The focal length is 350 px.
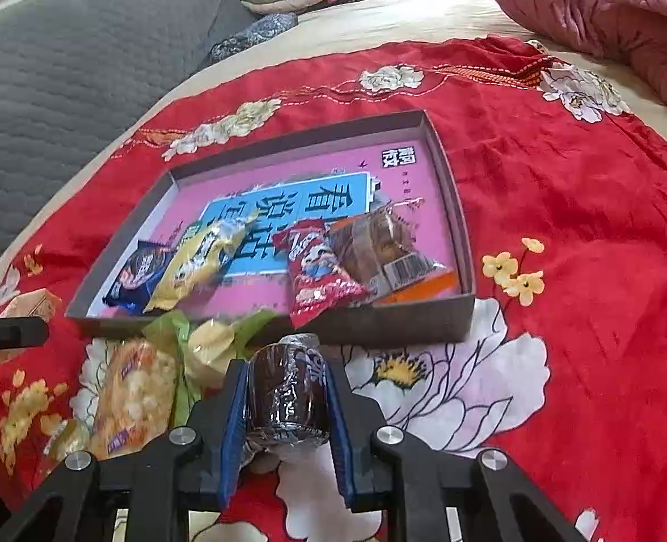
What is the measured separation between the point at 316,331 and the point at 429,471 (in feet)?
0.395

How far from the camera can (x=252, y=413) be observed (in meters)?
0.101

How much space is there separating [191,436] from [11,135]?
2.844 ft

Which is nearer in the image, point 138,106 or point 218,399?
point 218,399

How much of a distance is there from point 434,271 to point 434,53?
45.9 centimetres

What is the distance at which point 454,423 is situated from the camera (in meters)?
0.140

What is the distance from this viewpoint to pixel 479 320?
17.5 centimetres

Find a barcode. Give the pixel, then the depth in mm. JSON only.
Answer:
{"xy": [407, 271], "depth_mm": 177}

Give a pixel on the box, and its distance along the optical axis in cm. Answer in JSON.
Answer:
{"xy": [405, 325], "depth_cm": 16.7}

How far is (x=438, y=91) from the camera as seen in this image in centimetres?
37.4

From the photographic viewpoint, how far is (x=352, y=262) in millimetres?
192

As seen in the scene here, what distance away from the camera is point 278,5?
1421 millimetres

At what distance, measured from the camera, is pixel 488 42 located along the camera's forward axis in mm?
392

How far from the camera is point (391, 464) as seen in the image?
2.74 inches

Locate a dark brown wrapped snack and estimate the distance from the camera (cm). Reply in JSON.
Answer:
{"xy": [289, 393], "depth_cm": 10.1}

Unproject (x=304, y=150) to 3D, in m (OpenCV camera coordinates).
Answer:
(-0.028, -0.124, 0.343)

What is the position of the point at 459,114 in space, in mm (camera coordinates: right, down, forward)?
(138, -164, 326)

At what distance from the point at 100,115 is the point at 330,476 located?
994 millimetres

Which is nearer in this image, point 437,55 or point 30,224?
point 437,55

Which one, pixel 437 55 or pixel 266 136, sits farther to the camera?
pixel 437 55
